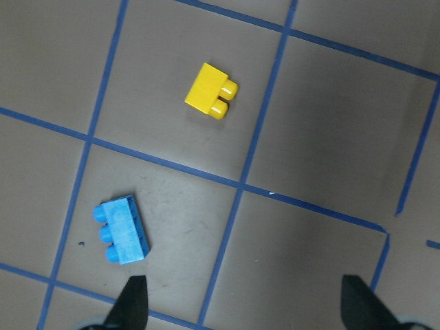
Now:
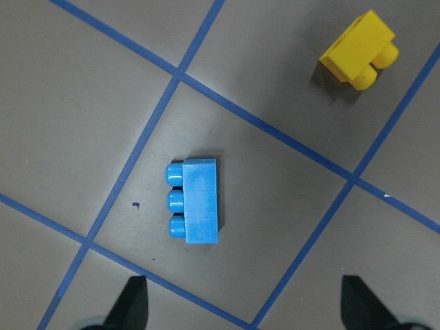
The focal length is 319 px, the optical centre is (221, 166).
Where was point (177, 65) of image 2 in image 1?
[86, 133]
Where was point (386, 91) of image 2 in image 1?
[245, 114]
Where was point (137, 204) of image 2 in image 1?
[82, 243]
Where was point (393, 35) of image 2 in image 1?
[226, 75]
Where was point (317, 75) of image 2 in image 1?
[189, 115]
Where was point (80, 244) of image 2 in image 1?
[46, 284]
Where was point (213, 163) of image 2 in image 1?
[125, 198]
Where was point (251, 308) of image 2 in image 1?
[192, 309]
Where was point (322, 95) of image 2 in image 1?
[197, 129]
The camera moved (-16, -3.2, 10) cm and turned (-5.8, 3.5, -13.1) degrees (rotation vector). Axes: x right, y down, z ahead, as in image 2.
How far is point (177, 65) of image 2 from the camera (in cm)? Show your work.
In image 1: (86, 133)
Lens distortion: small
Without the rotation = (86, 133) rotated by (5.8, -3.5, 13.1) degrees = (75, 65)
Disparity in x = 75 - 177 = -102 px
Pixels from centre = 75 - 221 = -146 px
Depth = (focal length * move right - pixels from centre * move ahead) / disparity = (319 * (-16) - (-146) * 10) / (-102) = (-5104 - (-1460)) / (-102) = -3644 / (-102) = 35.7 cm
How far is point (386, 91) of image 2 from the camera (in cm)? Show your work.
In image 1: (245, 114)
Lens distortion: small
Without the rotation = (245, 114) rotated by (5.8, -3.5, 13.1) degrees = (241, 85)
Disparity in x = 241 - 386 = -145 px
Pixels from centre = 241 - 221 = 20 px
Depth = (focal length * move right - pixels from centre * move ahead) / disparity = (319 * (-16) - 20 * 10) / (-145) = (-5104 - 200) / (-145) = -5304 / (-145) = 36.6 cm
